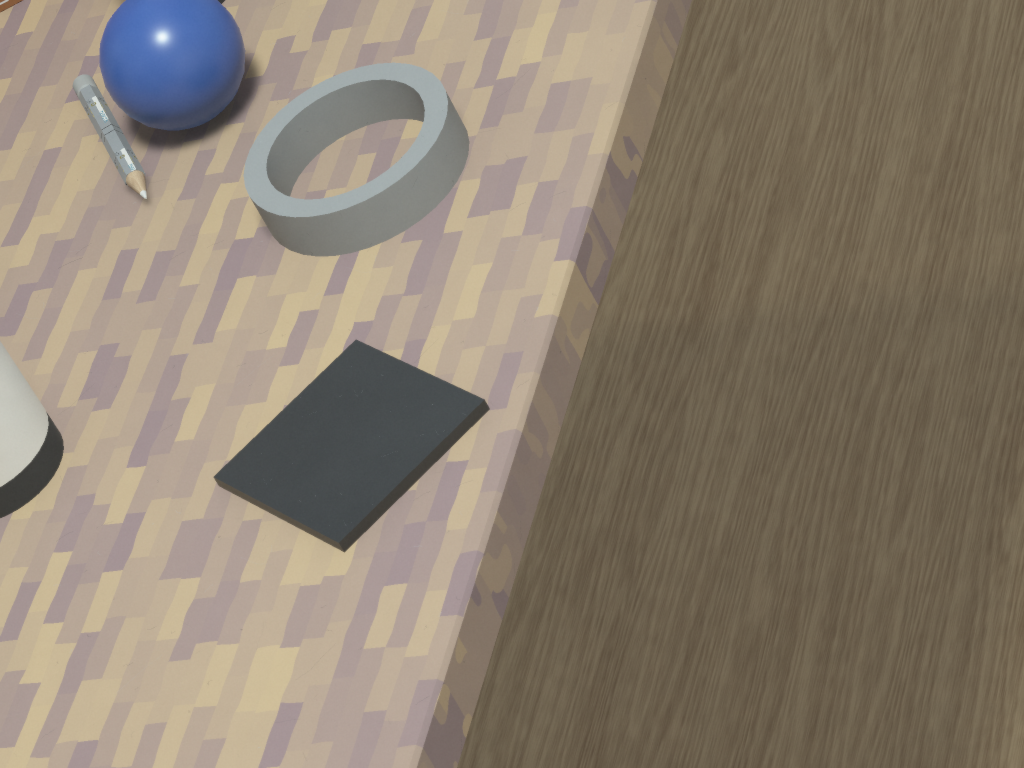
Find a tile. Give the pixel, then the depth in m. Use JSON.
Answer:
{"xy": [351, 444], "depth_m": 1.758}

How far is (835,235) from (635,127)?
1.321 m

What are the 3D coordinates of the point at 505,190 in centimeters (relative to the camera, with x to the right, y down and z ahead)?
(-0.3, -8.3, 184.9)

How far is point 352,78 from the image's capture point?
1.912 metres

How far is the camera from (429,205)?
73.15 inches

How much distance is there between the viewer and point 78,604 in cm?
176.3

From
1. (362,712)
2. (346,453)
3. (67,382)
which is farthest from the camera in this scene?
(67,382)

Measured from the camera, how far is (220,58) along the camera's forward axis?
1940 mm

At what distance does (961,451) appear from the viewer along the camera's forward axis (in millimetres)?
2959

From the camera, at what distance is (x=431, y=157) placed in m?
1.852

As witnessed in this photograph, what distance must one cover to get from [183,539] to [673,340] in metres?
1.425

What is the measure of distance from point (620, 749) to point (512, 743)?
86 millimetres

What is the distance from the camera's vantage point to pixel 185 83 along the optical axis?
6.346 feet

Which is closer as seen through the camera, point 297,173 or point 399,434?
point 399,434

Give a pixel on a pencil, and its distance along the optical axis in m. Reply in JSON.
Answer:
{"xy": [110, 134], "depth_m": 1.982}

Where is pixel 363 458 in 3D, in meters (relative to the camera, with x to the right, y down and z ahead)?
(-0.060, 0.030, 1.748)

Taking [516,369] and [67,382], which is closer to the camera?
[516,369]

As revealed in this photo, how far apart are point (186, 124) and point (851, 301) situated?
1.230 meters

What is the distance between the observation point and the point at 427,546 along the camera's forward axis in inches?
67.04
